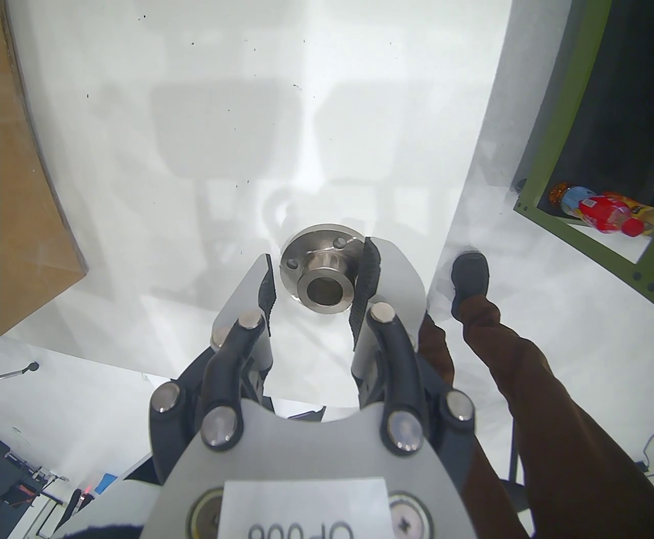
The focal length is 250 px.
Q: For the log: distance between point (x=272, y=323) and point (x=197, y=89)?
A. 8.0 cm B. 14.1 cm
A: B
Q: depth check: point (x=172, y=223) beyond point (x=309, y=334)?
A. Yes B. No
A: B
Q: How far does point (x=186, y=188) lie from the point of view of this shot?
A. 5.6 cm B. 13.4 cm C. 8.7 cm
A: B
Q: Camera distance of point (x=285, y=48)?
A. 9.5 cm B. 2.4 cm C. 4.8 cm D. 1.2 cm
A: A
Q: Does point (x=197, y=89) or point (x=272, y=323) sit farther from the camera?
A. point (x=197, y=89) B. point (x=272, y=323)
A: B
Q: Quick one: depth of point (x=511, y=345)?
A. 15.0 cm B. 57.2 cm C. 29.3 cm
A: B
Q: Kindly provide the distance between point (x=285, y=48) and point (x=309, y=334).
A. 7.4 cm B. 16.0 cm
A: B
